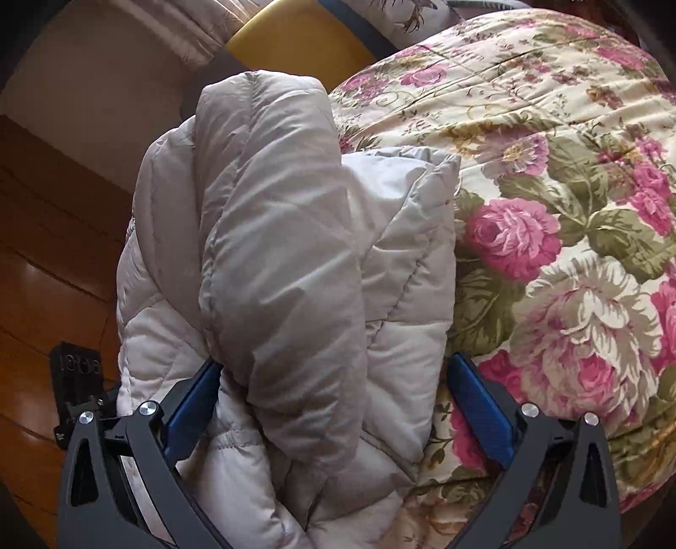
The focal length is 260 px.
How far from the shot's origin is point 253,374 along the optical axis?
76 mm

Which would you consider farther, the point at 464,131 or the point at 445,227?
the point at 464,131

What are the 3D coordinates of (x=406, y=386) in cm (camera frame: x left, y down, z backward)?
(-2.4, 3.6, -8.5)

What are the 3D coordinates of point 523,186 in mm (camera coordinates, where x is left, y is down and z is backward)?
(-109, -57, -117)

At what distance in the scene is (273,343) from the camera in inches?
2.86

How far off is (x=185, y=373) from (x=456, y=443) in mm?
118

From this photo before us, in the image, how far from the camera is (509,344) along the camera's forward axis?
90 mm

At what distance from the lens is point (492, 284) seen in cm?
10.8

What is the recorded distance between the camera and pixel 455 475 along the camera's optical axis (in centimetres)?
7.7

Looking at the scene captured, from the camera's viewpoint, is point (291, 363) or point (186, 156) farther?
point (186, 156)

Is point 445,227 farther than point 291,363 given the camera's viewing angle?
Yes

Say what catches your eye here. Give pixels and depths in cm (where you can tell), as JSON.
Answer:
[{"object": "floral bedspread", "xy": [549, 178], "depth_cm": 10.6}, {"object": "wooden floor", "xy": [50, 262]}]

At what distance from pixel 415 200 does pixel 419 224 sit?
0.011 meters

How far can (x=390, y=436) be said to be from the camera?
0.261 feet

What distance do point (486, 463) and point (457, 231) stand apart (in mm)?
118

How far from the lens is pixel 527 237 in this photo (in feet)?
0.343

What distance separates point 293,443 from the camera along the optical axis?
72mm
